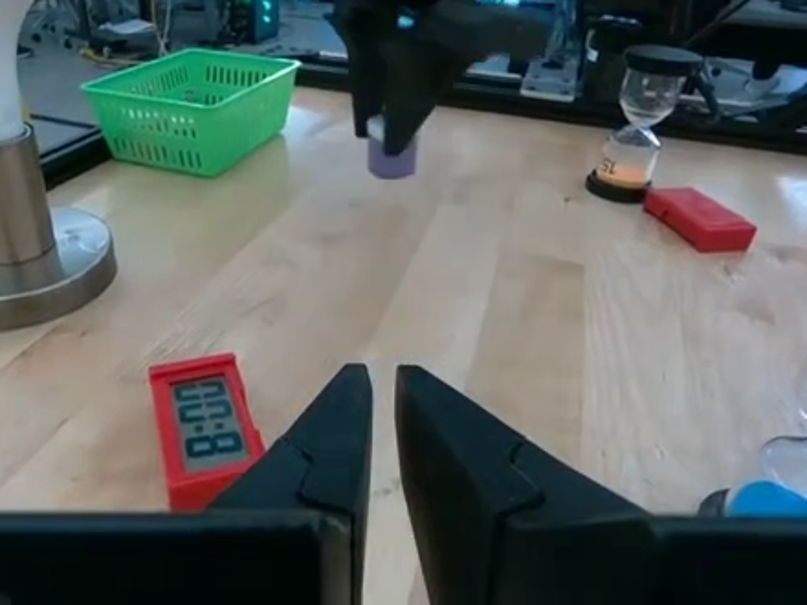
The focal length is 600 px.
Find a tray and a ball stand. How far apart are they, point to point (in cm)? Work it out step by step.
Tray: at (191, 109), depth ≈ 39.5 cm
Ball stand: at (8, 261), depth ≈ 28.7 cm
Difference across the image ≈ 12.4 cm
Depth difference = 39.5 - 28.7 = 10.8 cm
Total distance = √(difference across the image² + depth difference²) = √(12.4² + 10.8²) = 16.4 cm
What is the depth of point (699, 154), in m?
0.505
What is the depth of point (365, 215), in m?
0.388
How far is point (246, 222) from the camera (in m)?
0.375
